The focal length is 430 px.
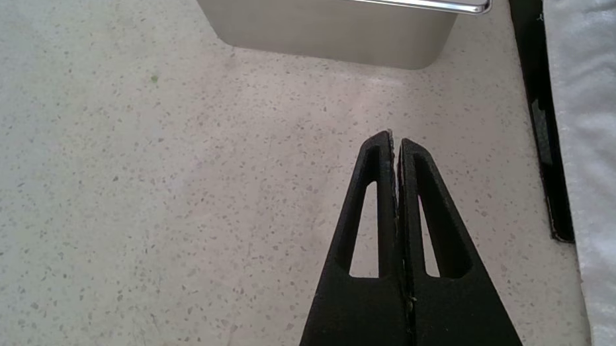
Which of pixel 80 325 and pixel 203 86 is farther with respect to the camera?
pixel 203 86

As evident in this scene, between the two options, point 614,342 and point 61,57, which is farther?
point 61,57

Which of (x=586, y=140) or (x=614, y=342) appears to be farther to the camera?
(x=586, y=140)

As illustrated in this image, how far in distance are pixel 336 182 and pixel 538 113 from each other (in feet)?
0.544

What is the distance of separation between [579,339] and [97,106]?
37.9cm

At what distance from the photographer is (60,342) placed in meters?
0.267

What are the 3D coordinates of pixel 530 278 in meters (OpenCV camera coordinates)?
(0.138, 0.065, 0.252)

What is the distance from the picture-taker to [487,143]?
0.305 m

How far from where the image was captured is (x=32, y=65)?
392 millimetres

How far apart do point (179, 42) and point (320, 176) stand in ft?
0.627

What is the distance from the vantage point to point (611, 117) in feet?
0.983

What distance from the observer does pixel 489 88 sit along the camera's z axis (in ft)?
1.090

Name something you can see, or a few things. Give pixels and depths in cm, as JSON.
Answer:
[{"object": "steel tray", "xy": [334, 23], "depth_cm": 32.2}]

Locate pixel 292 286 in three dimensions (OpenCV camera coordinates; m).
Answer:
(-0.009, 0.070, 0.267)

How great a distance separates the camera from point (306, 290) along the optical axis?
265 mm

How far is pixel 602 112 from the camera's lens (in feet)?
0.992

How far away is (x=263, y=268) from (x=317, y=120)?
0.397 feet

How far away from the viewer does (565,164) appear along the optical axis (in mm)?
285
